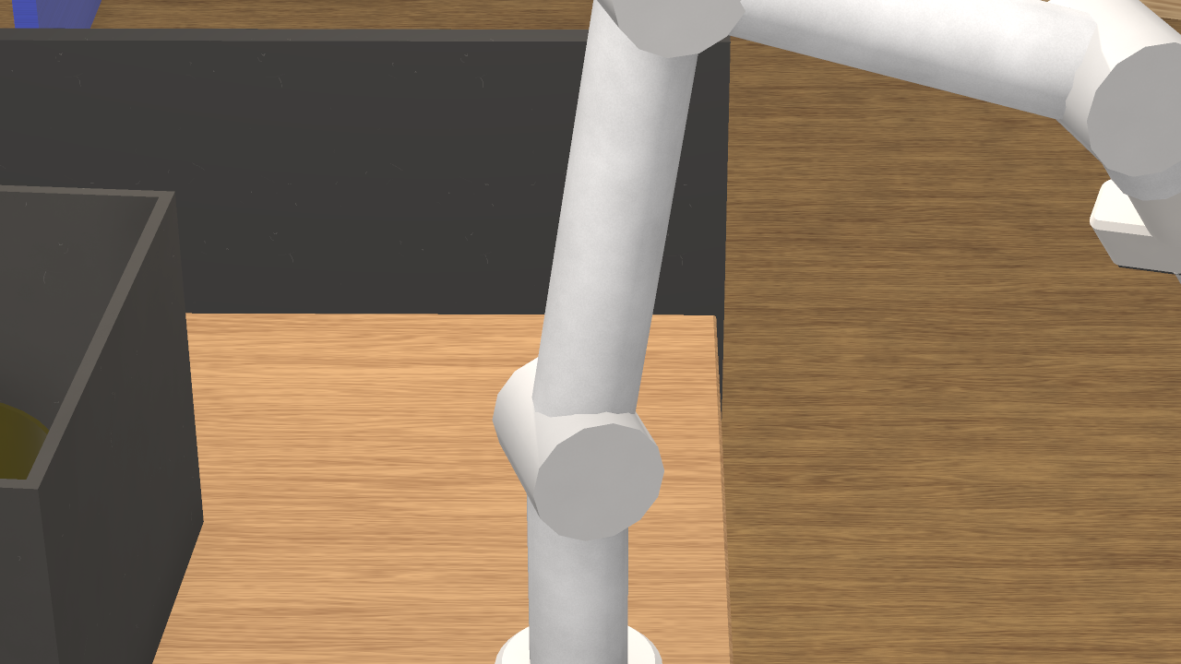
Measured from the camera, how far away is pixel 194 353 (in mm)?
1846

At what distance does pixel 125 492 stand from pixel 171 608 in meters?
0.14

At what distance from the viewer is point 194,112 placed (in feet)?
6.41

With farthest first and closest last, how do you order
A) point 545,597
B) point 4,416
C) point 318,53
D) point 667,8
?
point 318,53
point 4,416
point 545,597
point 667,8

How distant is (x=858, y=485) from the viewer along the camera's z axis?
334.5 centimetres

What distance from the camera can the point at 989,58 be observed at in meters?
1.31

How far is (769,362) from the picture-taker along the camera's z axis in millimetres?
3590

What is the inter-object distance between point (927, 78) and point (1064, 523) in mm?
2022

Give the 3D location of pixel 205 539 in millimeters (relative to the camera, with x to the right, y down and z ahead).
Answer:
(-226, 122, 1660)

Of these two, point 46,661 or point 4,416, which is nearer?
point 46,661

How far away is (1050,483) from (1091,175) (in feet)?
2.68

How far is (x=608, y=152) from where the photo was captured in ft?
4.37

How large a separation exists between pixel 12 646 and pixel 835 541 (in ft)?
6.46

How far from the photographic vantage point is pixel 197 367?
1831mm

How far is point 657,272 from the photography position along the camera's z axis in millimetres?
1378

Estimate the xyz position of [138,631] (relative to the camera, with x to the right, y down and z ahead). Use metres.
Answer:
(-0.243, 0.161, 1.521)

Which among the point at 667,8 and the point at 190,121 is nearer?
the point at 667,8

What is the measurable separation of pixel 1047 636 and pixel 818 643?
0.25 metres

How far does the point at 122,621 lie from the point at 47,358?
0.20 m

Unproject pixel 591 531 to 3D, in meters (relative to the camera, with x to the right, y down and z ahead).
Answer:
(0.001, 0.100, 1.415)

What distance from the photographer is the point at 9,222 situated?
1.58 m

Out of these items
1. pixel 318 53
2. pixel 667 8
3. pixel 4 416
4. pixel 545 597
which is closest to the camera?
pixel 667 8
